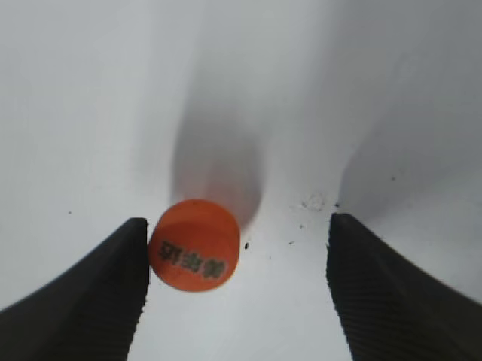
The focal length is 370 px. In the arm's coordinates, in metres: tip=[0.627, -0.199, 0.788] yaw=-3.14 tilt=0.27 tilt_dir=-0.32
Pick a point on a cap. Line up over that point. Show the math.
Cap: pixel (194, 243)
Spot straight below the gripper: (239, 245)
Gap right in the image ≈ -0.008 m
Gap up in the image ≈ 0.011 m
Image right, in the arm's axes = (cos(yaw), sin(yaw)) = (cos(-3.14), sin(-3.14)) = (-1.000, -0.002)
Image up, in the arm's axes = (-sin(yaw), cos(yaw)) = (0.002, -1.000)
Move = gap right × image right + gap up × image up = -0.008 × (-1.000, -0.002) + 0.011 × (0.002, -1.000) = (0.008, -0.011) m
Goal = tip + move = (0.627, -0.199) + (0.008, -0.011) = (0.635, -0.210) m
Distance to move = √(0.008² + (-0.011)²) = 0.014 m
Lined up before moving (within 0.02 m)? 0.014 < 0.02, so yes
